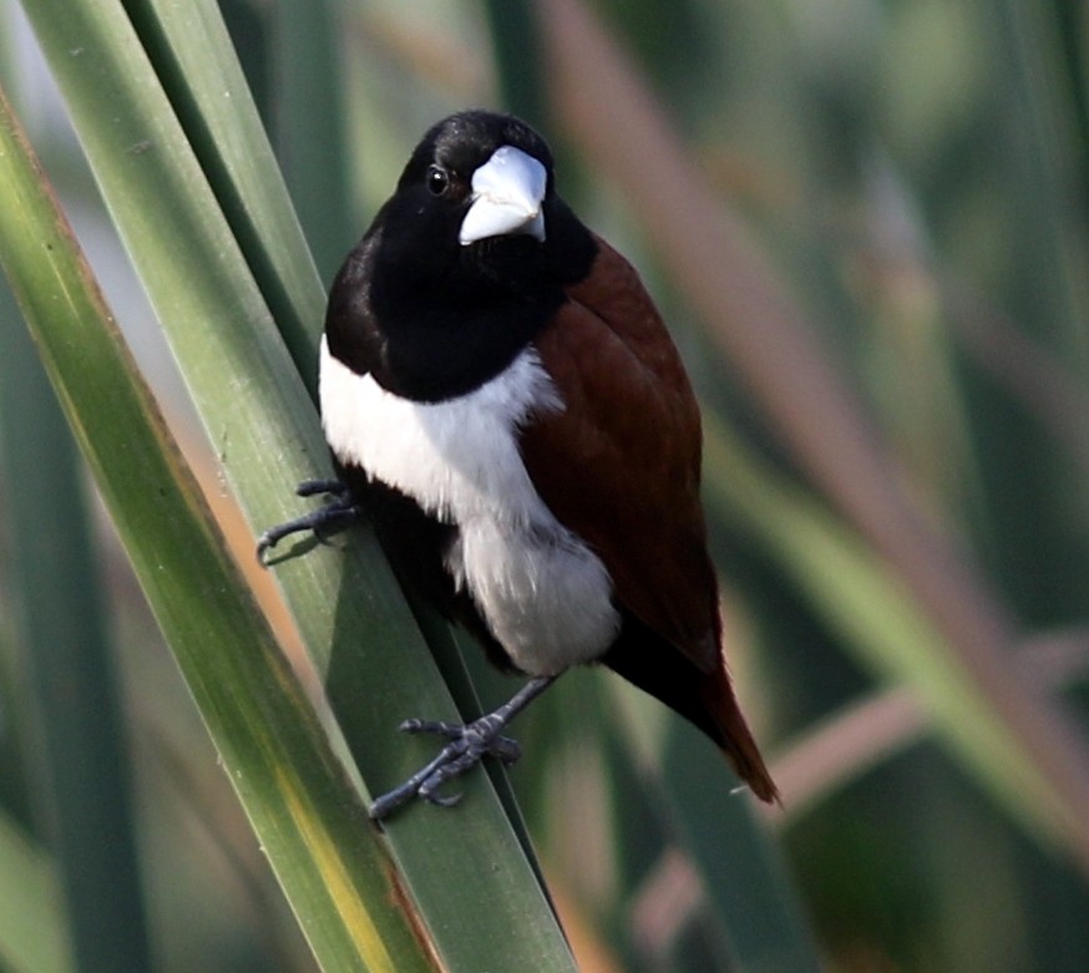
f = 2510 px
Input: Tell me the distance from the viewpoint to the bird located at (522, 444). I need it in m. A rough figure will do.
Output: ~0.31 m
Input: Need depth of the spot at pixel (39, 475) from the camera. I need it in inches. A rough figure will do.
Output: ~11 in
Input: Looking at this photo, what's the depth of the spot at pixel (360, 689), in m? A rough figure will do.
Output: ~0.26 m
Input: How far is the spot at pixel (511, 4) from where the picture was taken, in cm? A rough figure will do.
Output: ~30 cm
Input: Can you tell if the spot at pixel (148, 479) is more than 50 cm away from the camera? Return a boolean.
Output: false
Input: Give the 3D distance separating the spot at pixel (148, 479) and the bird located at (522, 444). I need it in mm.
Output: ~76 mm
